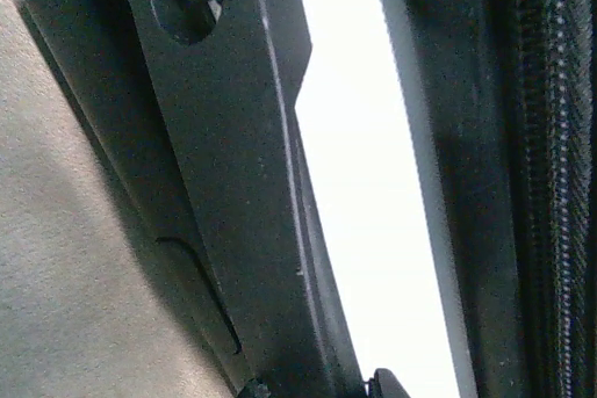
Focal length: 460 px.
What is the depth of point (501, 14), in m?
0.08
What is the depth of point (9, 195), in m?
0.10
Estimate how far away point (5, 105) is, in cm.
9.9
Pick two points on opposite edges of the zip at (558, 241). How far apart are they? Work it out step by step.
True size ≈ 1.4 cm
Edges: (519, 242), (588, 241)
Apparent size = sqrt((588 - 519)^2 + (242 - 241)^2) = 69 px
